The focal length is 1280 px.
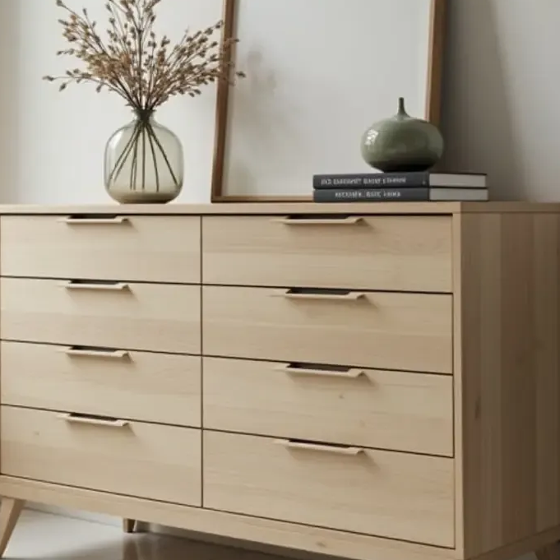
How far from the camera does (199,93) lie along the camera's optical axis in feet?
10.6

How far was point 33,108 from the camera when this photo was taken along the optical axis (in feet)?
12.0

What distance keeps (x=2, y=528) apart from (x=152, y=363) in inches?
25.3

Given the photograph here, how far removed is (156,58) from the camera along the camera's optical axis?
323 cm

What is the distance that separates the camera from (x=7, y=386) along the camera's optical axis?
10.1 ft

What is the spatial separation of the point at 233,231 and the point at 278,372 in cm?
31

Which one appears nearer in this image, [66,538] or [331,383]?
[331,383]

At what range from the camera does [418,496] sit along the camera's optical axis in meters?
2.42

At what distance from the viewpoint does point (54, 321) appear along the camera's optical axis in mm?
2980

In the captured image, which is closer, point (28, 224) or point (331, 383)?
point (331, 383)

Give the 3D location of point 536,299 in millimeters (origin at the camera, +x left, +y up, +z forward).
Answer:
(-515, -40, 2595)

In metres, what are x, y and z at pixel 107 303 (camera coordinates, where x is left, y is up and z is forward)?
(0.39, -0.05, 2.88)

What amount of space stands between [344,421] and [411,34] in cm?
89

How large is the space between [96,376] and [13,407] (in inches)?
11.5

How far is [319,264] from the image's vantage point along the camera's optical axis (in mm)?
2537

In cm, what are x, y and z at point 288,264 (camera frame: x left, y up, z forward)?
(-2, 3, 258)

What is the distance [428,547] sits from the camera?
2410 mm

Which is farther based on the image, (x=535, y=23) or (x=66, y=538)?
(x=66, y=538)

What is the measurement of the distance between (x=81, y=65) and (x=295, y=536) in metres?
1.58

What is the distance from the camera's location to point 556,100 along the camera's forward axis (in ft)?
8.90

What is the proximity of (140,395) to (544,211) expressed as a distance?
0.96 m
